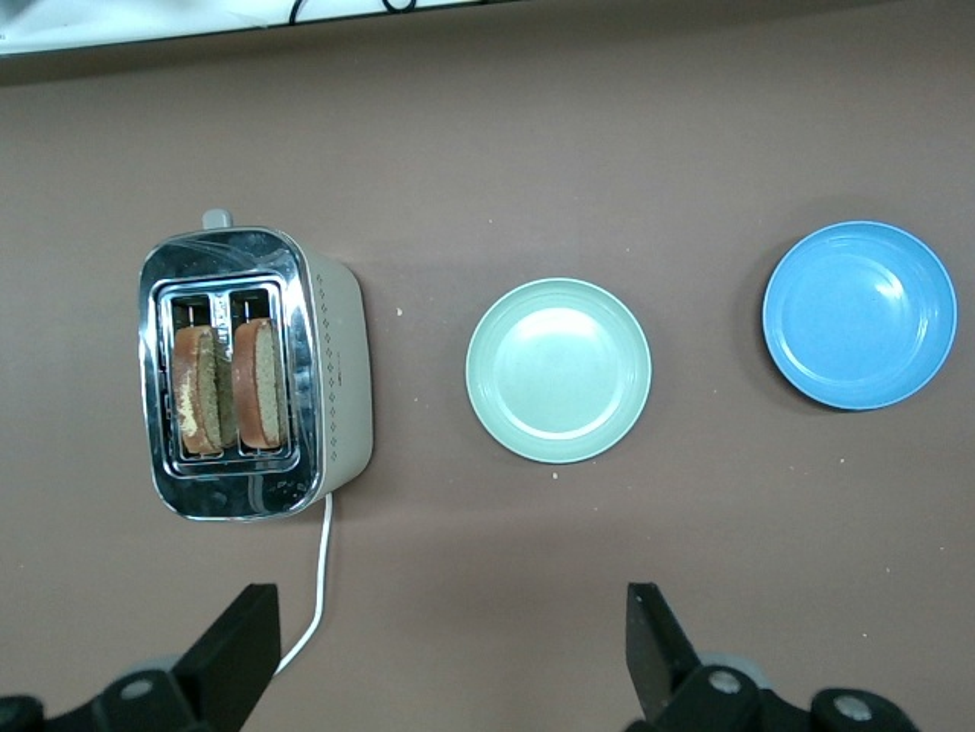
- Compute the up-down displacement of the toaster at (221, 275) from the gripper's pointing axis in the gripper's frame. (Unit: centimeters)
= 11.5 up
- Would you say the end effector should go up or down, in its camera view, to point directly at the slice at (259, 395)?
= up
- Which way must you shift to be aligned with the toaster: left or right?
= left
- Sideways adjustment for the slice at (259, 395)? (Unit: centimeters)
= 17.1 to the left
- Compute the distance along the gripper's forward axis from the finger tips to the toaster. (Unit: centimeters)
= 33.7
